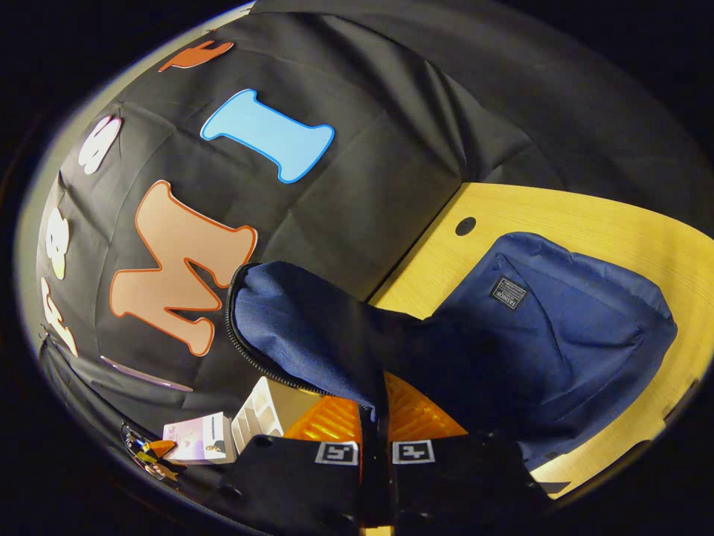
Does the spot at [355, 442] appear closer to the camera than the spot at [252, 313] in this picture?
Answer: yes
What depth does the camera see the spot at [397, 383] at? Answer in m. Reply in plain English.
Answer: Approximately 0.113 m.
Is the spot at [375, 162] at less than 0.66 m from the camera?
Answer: yes
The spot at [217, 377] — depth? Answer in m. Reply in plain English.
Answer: Roughly 0.426 m from the viewpoint.
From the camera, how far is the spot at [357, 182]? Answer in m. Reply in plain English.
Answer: Close to 0.367 m.
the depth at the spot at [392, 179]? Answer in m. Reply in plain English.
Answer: I'd estimate 0.381 m.
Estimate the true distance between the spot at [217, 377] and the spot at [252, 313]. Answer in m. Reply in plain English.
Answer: Estimated: 0.541 m.
